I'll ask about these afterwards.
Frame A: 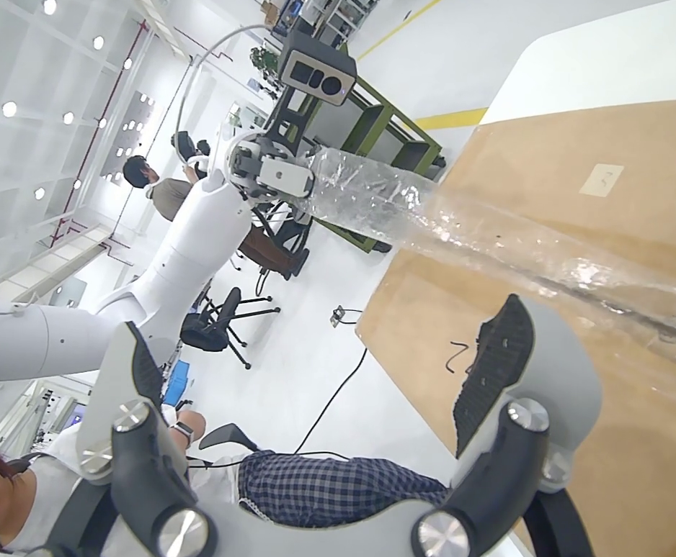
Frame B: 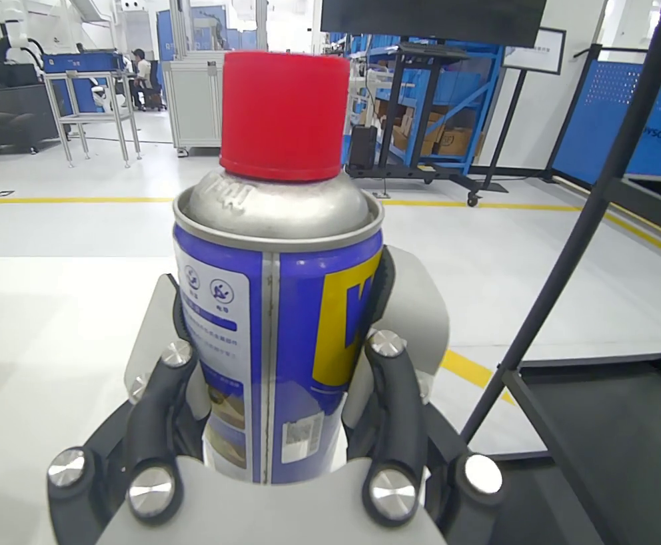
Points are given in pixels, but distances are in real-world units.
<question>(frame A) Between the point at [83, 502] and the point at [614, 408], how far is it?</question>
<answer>200 mm.</answer>
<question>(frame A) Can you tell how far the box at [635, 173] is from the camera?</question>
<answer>189 mm.</answer>
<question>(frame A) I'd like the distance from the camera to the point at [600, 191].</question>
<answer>204 mm.</answer>
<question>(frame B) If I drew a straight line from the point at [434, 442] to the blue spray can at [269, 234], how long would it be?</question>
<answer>65 mm.</answer>
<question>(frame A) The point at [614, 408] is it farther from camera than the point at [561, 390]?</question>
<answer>Yes.</answer>
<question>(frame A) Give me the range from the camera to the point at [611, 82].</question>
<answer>418 mm.</answer>
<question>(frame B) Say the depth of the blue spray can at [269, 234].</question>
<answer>76 mm.</answer>
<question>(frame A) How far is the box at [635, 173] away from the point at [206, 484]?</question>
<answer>948 mm.</answer>
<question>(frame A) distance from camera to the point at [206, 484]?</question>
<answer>781 mm.</answer>
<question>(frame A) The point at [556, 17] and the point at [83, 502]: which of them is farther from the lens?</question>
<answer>The point at [556, 17].</answer>
